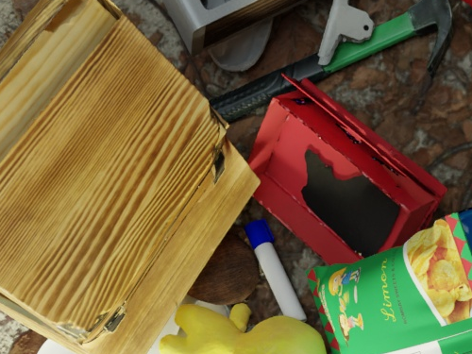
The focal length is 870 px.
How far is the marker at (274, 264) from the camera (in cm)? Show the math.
Opposite edges: (254, 220), (295, 319)
Real span across the view ≈ 12.7 cm
Span in pixels = sqrt((295 - 254)^2 + (319 - 220)^2) = 107 px
Depth = focal length * real span / span in pixels = 870 * 12.7 / 107 = 103.3 cm
